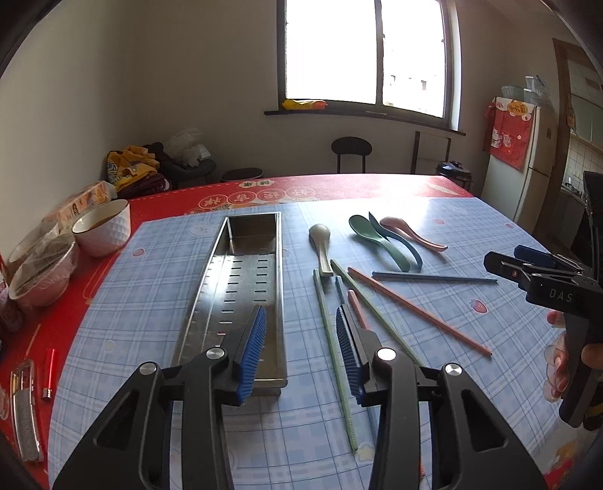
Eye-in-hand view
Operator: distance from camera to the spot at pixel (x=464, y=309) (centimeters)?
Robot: 24.0 centimeters, roughly.
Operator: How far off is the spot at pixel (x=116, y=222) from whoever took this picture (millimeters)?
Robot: Somewhere near 335 millimeters.
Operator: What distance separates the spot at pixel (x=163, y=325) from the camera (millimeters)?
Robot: About 232 millimeters from the camera.
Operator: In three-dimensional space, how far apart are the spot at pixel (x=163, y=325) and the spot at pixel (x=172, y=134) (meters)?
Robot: roughly 1.273 meters
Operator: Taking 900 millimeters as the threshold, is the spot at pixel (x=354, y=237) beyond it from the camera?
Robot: nope
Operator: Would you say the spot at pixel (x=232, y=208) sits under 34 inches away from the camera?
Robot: yep
